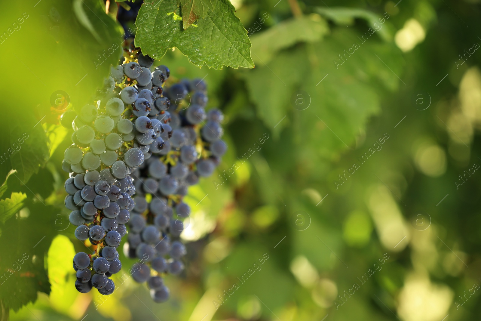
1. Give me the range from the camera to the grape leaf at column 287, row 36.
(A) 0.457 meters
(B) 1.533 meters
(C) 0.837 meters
A
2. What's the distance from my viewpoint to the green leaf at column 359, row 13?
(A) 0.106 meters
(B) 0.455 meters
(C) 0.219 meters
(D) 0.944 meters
B
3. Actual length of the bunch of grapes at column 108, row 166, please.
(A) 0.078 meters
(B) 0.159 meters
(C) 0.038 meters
B
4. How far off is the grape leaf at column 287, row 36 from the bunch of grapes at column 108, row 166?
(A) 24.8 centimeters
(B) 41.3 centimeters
A
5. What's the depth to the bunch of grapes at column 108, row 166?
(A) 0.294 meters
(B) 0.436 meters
A
